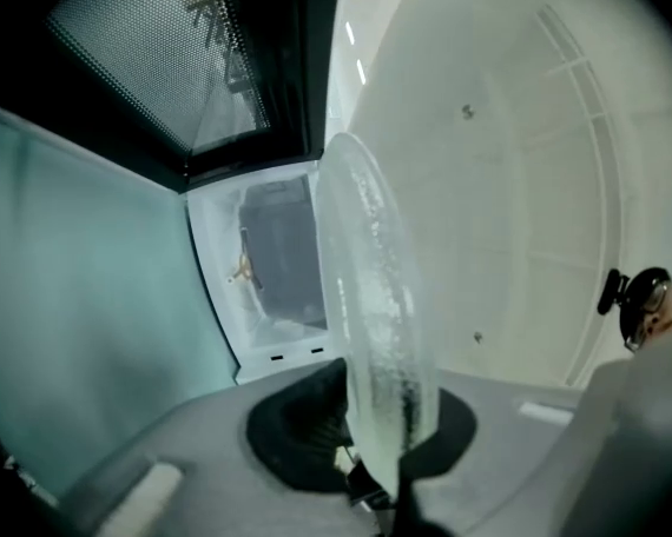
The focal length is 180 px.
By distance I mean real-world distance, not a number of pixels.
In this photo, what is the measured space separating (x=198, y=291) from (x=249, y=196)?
189 mm

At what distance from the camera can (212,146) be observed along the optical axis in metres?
0.187

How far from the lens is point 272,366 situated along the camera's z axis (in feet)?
1.037

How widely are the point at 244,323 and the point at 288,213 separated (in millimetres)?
222

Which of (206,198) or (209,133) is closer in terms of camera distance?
(209,133)

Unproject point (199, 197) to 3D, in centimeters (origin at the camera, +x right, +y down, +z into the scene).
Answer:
(-23.8, -12.4, 26.0)

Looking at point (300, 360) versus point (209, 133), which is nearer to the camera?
point (209, 133)

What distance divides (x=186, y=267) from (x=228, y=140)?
0.210 metres

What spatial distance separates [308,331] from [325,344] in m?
0.043

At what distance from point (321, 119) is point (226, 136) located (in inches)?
4.80

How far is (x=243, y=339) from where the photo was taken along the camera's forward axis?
0.317 m

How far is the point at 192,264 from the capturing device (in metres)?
0.270

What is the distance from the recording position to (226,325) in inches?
12.02

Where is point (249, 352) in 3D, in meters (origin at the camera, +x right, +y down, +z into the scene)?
(-0.173, 0.166, 0.317)

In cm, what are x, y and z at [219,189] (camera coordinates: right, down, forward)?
(-20.0, -13.6, 26.4)

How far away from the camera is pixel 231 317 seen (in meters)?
0.309

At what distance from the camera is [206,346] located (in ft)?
0.850

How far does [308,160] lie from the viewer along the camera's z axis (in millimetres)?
252

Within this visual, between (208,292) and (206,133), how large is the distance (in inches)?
10.22

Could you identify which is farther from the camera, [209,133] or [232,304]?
[232,304]

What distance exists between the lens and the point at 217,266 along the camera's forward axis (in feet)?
0.962
